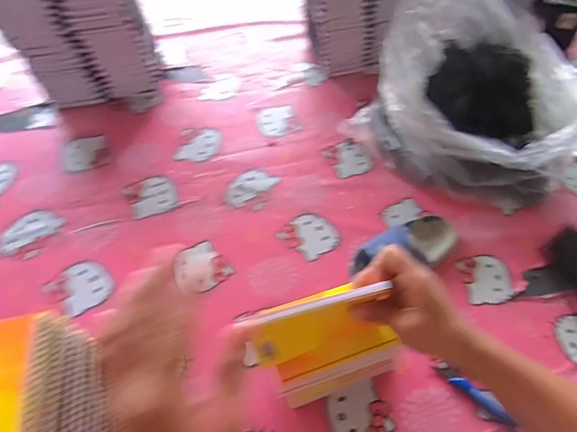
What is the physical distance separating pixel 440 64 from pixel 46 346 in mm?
633

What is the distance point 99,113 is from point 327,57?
0.418 meters

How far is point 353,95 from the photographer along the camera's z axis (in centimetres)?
77.3

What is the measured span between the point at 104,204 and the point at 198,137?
0.188 m

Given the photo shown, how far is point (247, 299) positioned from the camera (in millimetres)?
534

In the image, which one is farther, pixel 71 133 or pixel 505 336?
pixel 71 133

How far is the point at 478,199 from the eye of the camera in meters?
0.599

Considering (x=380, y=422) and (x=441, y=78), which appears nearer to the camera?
(x=380, y=422)

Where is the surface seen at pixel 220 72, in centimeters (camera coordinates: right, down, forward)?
(-12.4, -27.9, 84.9)

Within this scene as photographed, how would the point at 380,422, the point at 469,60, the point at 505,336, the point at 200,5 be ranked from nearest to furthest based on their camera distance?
the point at 380,422, the point at 505,336, the point at 469,60, the point at 200,5

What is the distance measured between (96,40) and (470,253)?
68.6 cm

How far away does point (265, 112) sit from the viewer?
0.762 meters

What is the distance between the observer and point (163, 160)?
72.4 cm

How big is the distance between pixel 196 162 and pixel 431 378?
50.7cm

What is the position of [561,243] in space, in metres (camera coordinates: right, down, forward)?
(0.410, 0.040, 0.536)

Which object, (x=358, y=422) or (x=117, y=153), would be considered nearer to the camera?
(x=358, y=422)

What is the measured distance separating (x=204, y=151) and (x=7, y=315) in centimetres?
35.8

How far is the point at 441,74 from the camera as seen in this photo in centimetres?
62.8

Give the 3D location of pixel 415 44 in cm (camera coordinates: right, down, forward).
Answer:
(19.4, -25.6, 59.9)

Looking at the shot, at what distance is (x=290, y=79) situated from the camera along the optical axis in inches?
32.26

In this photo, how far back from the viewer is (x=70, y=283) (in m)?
0.590

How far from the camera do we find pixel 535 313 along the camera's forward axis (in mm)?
495

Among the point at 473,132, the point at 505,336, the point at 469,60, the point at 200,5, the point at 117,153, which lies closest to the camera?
the point at 505,336
